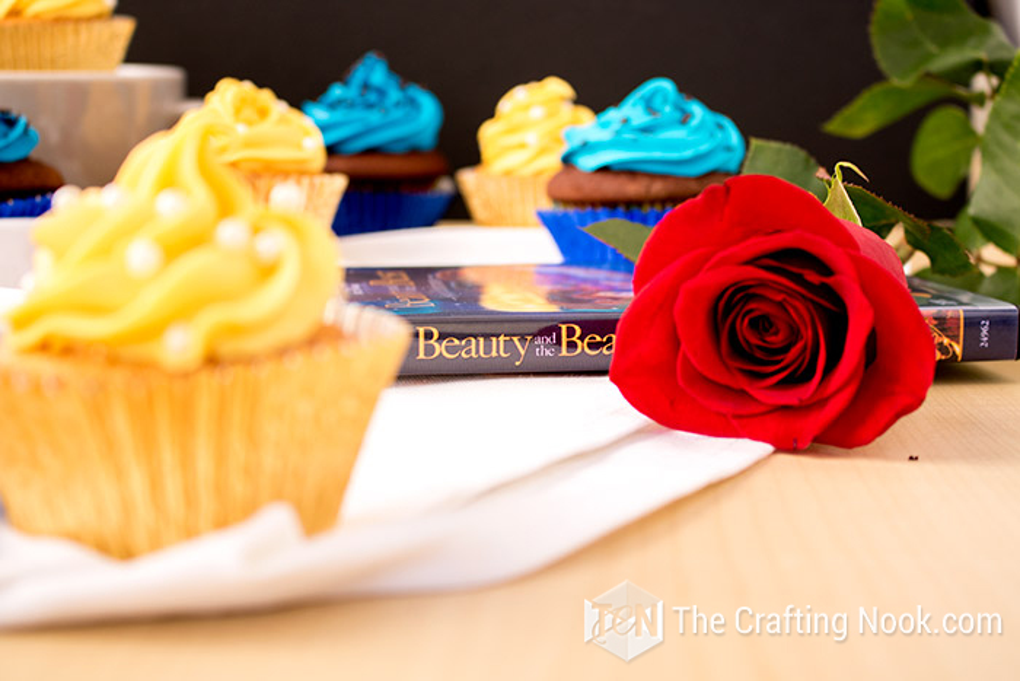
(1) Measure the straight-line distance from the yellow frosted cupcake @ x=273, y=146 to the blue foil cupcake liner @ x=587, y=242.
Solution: around 112 mm
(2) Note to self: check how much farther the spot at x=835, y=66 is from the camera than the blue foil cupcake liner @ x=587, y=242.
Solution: around 226 mm
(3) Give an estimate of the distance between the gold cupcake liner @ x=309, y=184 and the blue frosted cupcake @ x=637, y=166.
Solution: around 113 mm
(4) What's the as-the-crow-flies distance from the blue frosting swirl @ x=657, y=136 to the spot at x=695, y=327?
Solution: around 184 mm
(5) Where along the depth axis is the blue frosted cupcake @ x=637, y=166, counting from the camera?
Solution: around 568 mm
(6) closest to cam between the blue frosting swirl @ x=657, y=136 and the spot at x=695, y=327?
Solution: the spot at x=695, y=327
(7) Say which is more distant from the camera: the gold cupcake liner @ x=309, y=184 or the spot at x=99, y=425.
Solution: the gold cupcake liner @ x=309, y=184
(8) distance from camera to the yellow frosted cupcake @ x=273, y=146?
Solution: around 570 mm
